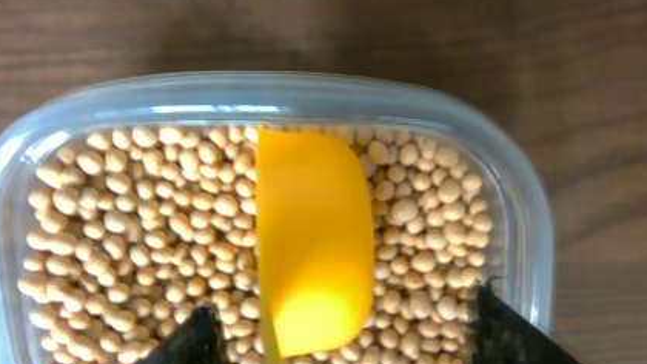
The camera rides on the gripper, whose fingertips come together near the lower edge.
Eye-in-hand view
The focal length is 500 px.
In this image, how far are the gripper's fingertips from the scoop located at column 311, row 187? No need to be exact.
52 mm.
